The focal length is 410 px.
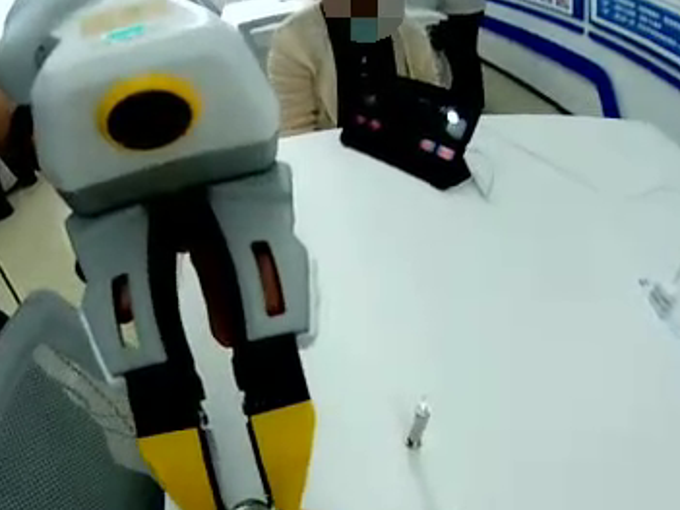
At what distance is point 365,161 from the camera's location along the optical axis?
2.147 ft

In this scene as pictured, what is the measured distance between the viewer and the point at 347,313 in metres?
0.422

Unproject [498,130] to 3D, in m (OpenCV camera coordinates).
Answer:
(0.317, -0.247, 0.734)

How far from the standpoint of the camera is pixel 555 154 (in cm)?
67.4

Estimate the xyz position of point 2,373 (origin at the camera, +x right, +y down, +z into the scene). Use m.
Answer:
(-0.251, 0.082, 0.220)

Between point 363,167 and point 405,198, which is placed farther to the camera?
point 363,167

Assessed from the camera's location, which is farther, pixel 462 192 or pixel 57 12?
pixel 462 192

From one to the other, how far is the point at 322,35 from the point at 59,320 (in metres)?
0.856

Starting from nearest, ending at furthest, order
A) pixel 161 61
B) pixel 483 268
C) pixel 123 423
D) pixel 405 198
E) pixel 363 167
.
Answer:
pixel 161 61 → pixel 123 423 → pixel 483 268 → pixel 405 198 → pixel 363 167

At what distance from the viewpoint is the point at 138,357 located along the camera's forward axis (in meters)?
0.113

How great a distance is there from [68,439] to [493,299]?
439 mm

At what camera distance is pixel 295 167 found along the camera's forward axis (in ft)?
2.147

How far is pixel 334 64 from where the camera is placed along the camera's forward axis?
90.4cm

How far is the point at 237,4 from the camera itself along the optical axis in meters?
3.198

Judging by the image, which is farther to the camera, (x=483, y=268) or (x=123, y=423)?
(x=483, y=268)

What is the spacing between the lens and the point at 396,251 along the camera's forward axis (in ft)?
1.607

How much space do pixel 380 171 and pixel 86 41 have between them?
1.873 feet

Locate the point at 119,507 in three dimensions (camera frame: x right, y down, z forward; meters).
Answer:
(-0.190, 0.223, 0.272)

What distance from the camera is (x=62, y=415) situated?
260 mm

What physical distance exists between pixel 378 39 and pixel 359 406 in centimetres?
83.7

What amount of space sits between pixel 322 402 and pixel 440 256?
0.229 metres

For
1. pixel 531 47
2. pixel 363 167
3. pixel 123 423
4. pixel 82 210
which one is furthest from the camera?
pixel 531 47

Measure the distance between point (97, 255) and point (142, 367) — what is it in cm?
4.2
